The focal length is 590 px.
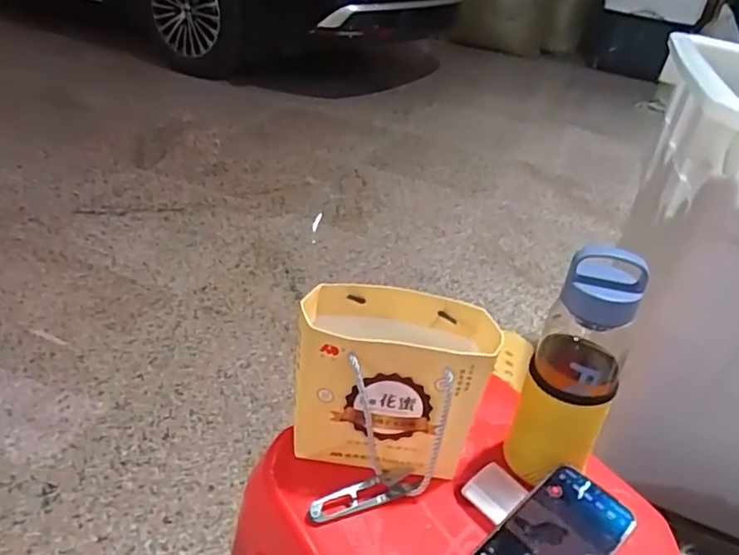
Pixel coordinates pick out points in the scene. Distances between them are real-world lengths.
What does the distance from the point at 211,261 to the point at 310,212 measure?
1.354ft

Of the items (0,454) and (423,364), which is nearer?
(423,364)

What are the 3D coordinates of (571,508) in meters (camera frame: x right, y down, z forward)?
(0.167, 0.191, 0.488)

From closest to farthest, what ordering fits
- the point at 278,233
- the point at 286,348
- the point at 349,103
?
the point at 286,348 < the point at 278,233 < the point at 349,103

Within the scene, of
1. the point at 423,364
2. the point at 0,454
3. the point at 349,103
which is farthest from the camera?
the point at 349,103

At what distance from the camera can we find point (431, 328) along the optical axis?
21.37 inches

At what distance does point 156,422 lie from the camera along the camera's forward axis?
115.1 cm

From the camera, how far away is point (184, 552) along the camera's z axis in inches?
37.21

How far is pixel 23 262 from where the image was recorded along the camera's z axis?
1.472 metres

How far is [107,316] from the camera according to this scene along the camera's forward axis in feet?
4.514

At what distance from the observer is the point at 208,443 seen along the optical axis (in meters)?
1.132

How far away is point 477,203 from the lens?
2.141m

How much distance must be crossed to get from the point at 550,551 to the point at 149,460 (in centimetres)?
83.0

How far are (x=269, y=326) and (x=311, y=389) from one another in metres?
0.947

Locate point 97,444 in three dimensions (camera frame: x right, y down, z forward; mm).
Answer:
(-500, 308, 1089)

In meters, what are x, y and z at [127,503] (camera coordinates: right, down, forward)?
(-0.409, 0.381, 1.001)

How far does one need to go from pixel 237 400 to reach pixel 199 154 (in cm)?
128.6

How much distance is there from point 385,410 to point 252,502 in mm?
165

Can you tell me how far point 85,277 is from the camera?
1.481m

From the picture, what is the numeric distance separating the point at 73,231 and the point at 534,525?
1.517 meters

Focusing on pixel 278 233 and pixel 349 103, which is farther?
pixel 349 103

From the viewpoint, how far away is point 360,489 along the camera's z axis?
514mm

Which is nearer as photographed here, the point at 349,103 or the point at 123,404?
the point at 123,404
